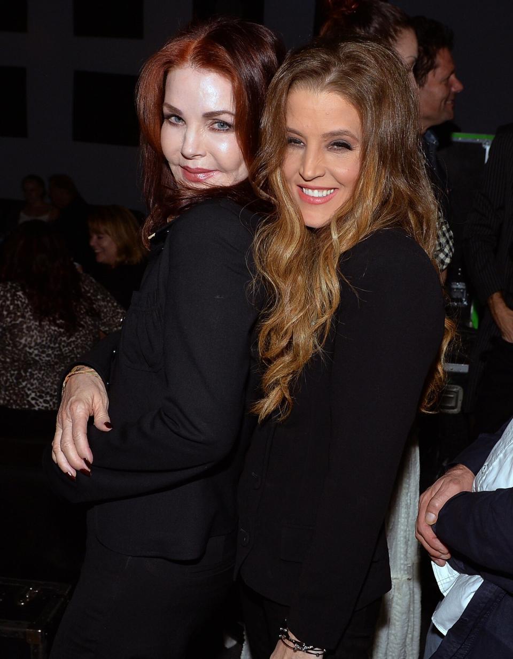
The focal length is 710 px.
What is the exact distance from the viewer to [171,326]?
45.6 inches

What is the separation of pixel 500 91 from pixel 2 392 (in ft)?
14.7

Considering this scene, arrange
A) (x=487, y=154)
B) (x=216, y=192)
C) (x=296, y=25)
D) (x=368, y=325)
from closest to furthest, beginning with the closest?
(x=368, y=325), (x=216, y=192), (x=487, y=154), (x=296, y=25)

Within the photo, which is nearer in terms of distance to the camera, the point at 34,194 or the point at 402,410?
the point at 402,410

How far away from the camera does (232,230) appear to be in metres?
1.17

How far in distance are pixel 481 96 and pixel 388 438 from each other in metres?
5.24

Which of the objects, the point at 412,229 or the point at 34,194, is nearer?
the point at 412,229

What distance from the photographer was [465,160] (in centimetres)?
432

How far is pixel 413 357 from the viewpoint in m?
1.11

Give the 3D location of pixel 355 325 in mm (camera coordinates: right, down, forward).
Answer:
(157, -6, 1129)

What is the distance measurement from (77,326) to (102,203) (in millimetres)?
4546

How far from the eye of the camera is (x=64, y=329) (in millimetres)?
3373

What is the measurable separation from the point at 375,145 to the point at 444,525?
0.67 metres

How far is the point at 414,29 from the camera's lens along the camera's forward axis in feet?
7.31

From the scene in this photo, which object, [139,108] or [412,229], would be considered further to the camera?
[139,108]

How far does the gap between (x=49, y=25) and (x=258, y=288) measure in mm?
7288

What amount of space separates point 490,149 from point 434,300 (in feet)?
6.64

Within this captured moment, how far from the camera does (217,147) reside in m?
1.34

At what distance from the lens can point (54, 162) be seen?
25.6ft

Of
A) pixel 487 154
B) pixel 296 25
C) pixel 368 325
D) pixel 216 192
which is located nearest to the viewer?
pixel 368 325

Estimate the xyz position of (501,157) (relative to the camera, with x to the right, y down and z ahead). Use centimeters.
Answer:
(98, -69, 284)

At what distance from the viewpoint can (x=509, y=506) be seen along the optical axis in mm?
1095

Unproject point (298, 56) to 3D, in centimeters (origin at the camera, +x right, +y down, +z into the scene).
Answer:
(8, -49, 126)
